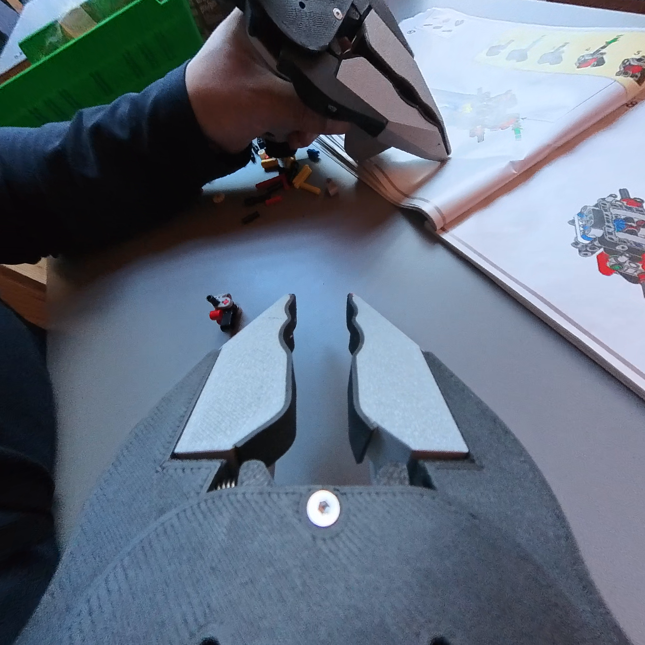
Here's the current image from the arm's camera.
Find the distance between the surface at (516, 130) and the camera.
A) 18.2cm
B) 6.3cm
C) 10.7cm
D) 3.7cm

A)

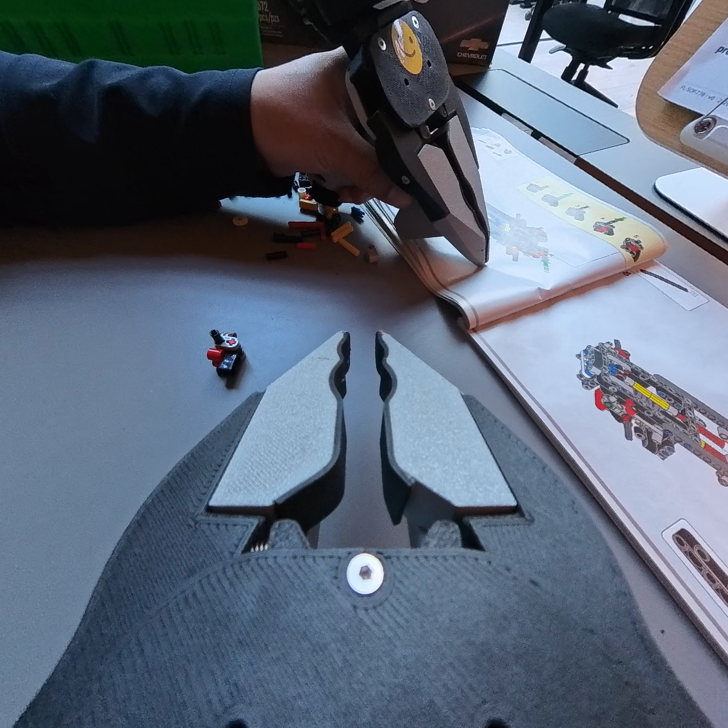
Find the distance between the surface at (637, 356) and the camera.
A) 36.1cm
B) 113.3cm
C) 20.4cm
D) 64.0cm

C)

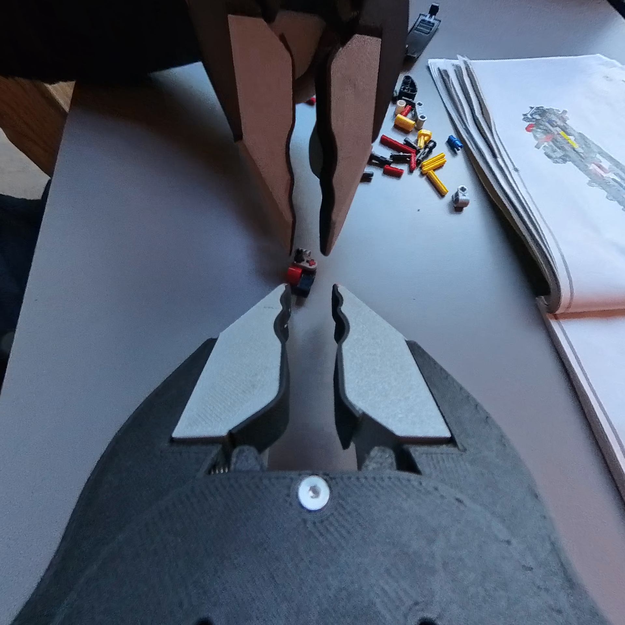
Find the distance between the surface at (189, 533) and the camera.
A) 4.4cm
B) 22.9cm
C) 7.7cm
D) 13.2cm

A)

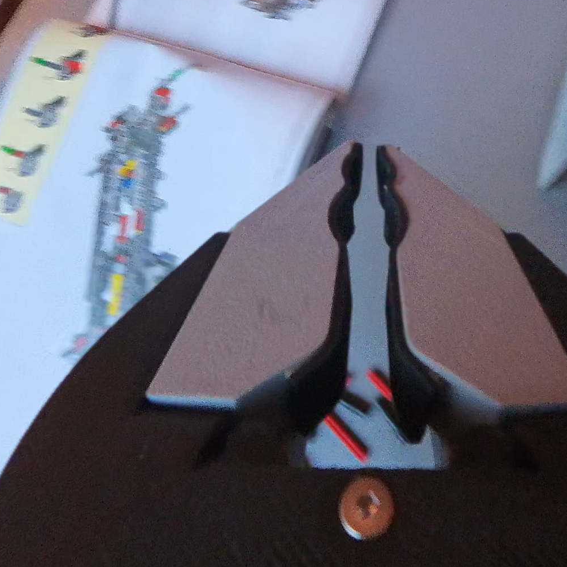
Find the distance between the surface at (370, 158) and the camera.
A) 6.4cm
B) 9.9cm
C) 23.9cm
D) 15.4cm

C)

